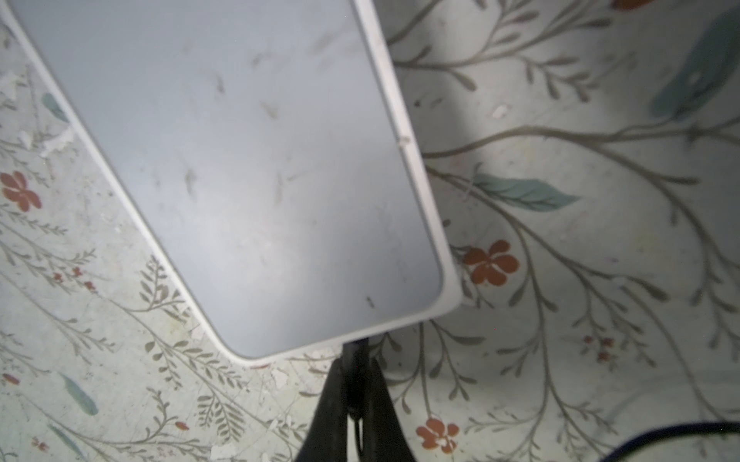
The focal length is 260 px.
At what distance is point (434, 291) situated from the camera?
62mm

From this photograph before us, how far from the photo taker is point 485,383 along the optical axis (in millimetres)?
97

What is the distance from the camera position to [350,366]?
8.0 cm

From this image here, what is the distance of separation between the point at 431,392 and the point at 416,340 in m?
0.024

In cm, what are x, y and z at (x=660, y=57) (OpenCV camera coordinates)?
(7.2, -3.7, 6.1)

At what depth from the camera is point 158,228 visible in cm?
6.7

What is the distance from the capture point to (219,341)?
0.074 m

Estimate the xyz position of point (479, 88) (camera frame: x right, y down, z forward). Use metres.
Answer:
(0.032, -0.033, 0.067)

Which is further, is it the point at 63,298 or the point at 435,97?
the point at 63,298

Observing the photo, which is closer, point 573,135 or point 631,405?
point 573,135

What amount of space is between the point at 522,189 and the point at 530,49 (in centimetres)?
3.3

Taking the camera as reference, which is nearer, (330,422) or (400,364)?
(330,422)

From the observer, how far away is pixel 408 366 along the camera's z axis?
98mm

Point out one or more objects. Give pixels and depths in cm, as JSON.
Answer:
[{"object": "switch", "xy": [239, 168], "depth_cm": 6.1}, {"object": "black plug", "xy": [354, 352], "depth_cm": 8.1}]

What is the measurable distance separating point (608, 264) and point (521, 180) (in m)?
0.038

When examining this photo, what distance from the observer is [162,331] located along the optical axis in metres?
0.106

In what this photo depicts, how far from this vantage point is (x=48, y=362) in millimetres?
119

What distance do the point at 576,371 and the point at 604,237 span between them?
4.8 centimetres
